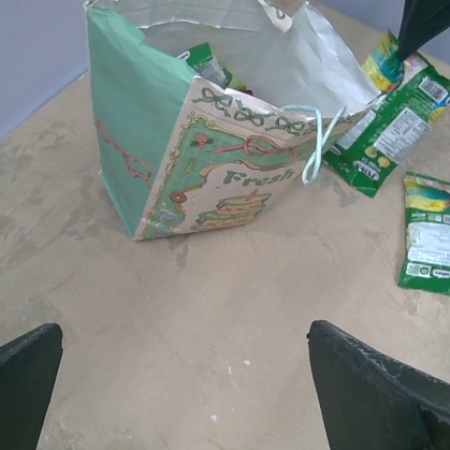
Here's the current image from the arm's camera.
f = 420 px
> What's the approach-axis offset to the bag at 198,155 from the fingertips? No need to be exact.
25 centimetres.
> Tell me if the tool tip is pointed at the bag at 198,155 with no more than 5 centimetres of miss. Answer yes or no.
No.
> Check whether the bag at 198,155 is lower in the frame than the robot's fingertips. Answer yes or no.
No.
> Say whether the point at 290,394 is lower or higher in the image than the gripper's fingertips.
Lower.
